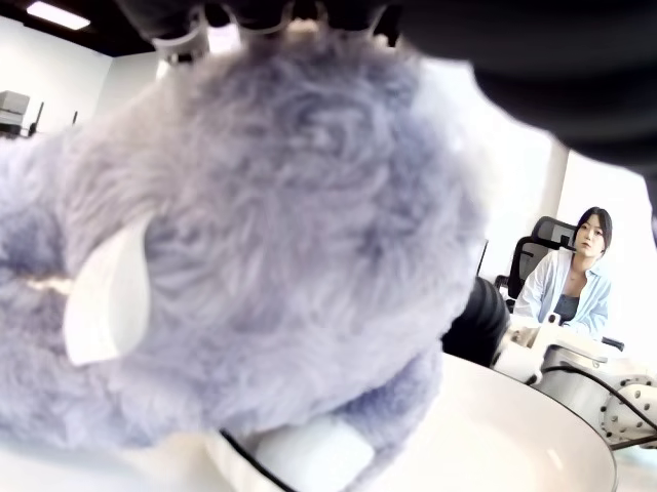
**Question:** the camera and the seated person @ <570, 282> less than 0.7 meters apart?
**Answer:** no

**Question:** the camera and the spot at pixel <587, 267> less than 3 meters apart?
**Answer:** yes

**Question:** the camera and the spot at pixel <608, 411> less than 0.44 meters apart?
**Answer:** yes

